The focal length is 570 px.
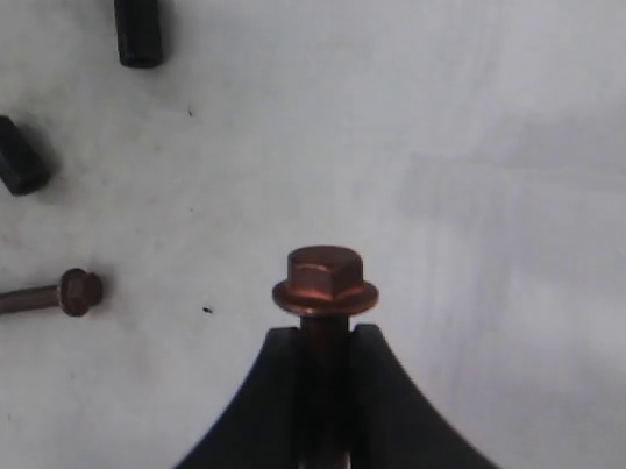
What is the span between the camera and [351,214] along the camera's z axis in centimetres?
23.1

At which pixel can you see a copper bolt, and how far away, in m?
(322,284), 0.099 m

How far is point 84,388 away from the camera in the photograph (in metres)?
0.255

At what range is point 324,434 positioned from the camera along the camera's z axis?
0.105 metres

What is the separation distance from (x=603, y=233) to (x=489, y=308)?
50 millimetres

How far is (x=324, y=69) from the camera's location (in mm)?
232

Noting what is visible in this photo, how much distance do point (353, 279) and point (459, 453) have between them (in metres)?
0.038

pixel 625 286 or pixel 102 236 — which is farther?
pixel 102 236

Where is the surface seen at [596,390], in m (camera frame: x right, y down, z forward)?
(0.104, 0.057, 0.216)

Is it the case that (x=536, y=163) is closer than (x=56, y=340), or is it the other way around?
(x=536, y=163)

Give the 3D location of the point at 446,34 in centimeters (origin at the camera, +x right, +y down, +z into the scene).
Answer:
(5.3, -7.9, 22.2)

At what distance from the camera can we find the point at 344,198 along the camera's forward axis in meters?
0.231

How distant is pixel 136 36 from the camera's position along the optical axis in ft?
0.754

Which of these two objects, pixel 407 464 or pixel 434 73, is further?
pixel 434 73

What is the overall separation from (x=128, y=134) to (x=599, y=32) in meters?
0.195

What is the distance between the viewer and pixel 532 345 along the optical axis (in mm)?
219

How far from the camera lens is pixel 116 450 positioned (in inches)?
9.98

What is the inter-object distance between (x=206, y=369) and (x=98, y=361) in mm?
49
